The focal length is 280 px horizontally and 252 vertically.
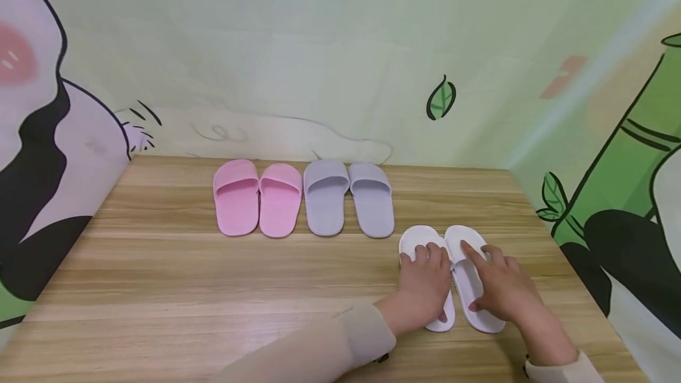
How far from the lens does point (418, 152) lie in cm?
72.3

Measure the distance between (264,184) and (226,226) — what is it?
135mm

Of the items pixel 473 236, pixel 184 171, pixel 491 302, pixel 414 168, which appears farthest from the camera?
pixel 414 168

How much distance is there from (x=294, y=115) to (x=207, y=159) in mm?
284

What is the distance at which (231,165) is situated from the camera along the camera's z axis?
0.664m

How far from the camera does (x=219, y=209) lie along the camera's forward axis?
1.933 feet

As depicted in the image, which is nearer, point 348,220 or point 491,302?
point 491,302

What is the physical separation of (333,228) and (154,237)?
1.145 ft

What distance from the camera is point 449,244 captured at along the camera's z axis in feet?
1.866

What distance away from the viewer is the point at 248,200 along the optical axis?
607 millimetres

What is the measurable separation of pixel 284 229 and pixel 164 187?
29.9 cm

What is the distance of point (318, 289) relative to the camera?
0.507m

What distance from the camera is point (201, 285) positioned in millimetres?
487

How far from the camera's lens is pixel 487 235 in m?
0.632

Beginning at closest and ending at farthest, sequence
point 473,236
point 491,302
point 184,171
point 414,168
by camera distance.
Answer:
point 491,302 → point 473,236 → point 184,171 → point 414,168

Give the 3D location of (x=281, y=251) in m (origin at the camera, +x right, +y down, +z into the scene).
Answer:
(-0.126, 0.132, 0.549)

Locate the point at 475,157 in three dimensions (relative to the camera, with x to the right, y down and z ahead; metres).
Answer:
(0.349, -0.101, 0.735)

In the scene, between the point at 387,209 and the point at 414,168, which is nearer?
the point at 387,209

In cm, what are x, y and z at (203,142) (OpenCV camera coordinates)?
(-33.3, -12.9, 65.0)

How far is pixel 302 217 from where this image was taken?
1.981ft

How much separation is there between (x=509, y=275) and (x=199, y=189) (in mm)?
642

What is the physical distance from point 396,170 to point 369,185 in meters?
0.124
